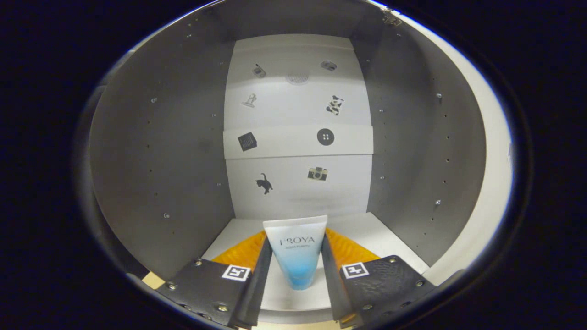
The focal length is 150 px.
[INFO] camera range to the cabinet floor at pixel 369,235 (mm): 241
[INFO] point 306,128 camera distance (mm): 319
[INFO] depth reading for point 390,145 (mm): 253
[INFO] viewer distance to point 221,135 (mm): 300
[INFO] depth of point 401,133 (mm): 212
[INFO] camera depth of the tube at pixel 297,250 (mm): 113
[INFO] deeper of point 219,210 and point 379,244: point 219,210
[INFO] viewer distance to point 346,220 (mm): 316
